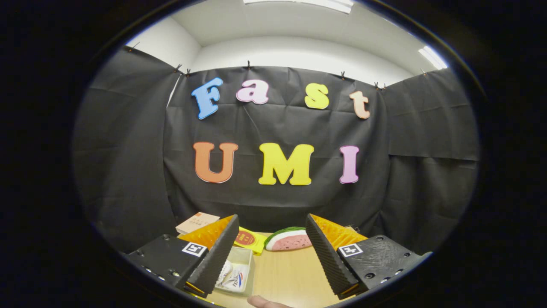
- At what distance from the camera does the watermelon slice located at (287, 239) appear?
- 55.2cm
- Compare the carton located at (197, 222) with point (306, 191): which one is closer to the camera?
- The carton located at (197, 222)
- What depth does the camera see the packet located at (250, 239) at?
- 57.4cm
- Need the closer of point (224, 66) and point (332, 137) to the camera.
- Point (332, 137)
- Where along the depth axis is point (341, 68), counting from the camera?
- 117.3cm
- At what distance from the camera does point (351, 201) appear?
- 93.0cm
